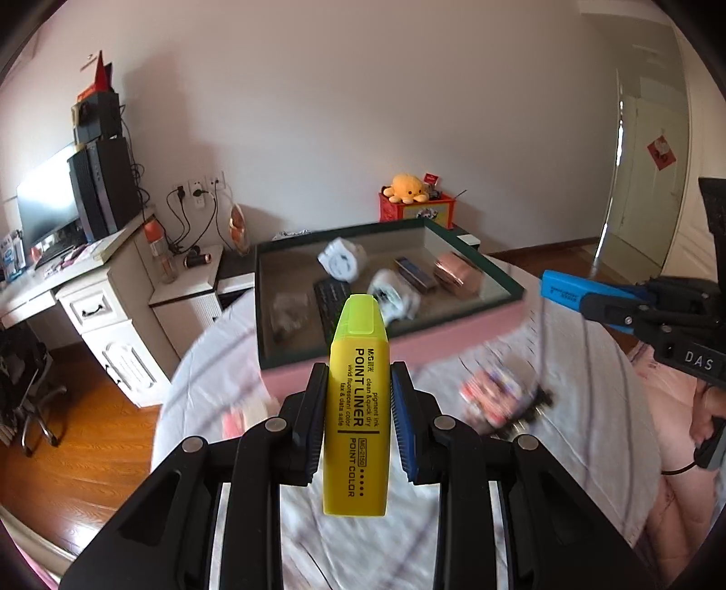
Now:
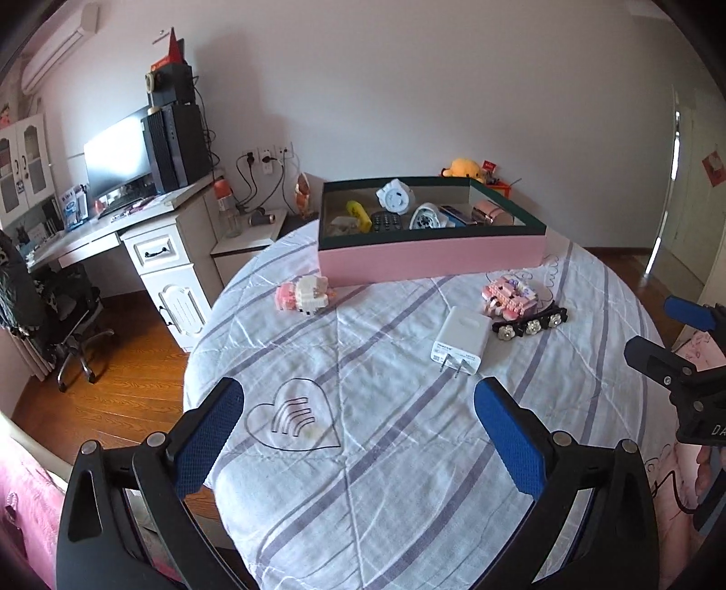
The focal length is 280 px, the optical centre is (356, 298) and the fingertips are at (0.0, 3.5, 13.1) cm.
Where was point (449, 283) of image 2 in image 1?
[421, 382]
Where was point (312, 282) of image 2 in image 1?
[261, 413]
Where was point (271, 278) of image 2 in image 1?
[212, 394]
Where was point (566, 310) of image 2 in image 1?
[551, 391]
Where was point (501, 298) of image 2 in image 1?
[484, 402]
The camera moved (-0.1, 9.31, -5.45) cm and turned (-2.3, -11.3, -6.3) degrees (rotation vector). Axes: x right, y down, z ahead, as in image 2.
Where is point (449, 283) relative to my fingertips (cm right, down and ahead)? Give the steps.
Same point in image 1: (421, 382)
Lens distortion: small
Without the rotation = (421, 382) rotated by (2.3, 11.3, 6.3) degrees = (472, 385)
Shift in y = 385 - 283 = 102 px
Pixels from centre = 385 - 298 = 87 px
Depth = (focal length * move down - pixels from centre * move ahead) / shift = (280 * 9.31 - 87 * (-5.45)) / 102 = (2606.8 - (-474.15)) / 102 = 3080.95 / 102 = 30.2 cm
Right of the camera ≈ 10.5 cm
Down from the camera ≈ -1.7 cm
Offset = (right, down, depth) - fingertips = (10.5, -1.7, 30.2) - (0.0, 3.5, 13.1) = (10.5, -5.2, 17.1) cm
Would closing now pinch that exact spot? no
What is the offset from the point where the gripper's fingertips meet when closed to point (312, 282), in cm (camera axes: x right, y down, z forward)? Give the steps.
Same point in image 1: (261, 413)
Lens distortion: too large to triangulate
Estimated depth ≈ 26.9 cm
Right of the camera = (x - centre x) * depth / focal length = (312 - 356) * 26.9 / 280 = -4.2 cm
Down from the camera = (y - centre y) * depth / focal length = (282 - 298) * 26.9 / 280 = -1.5 cm
Offset = (right, down, depth) - fingertips = (-4.2, -1.5, 26.9) - (0.0, 3.5, 13.1) = (-4.2, -5.0, 13.8) cm
Would closing now pinch that exact spot? no
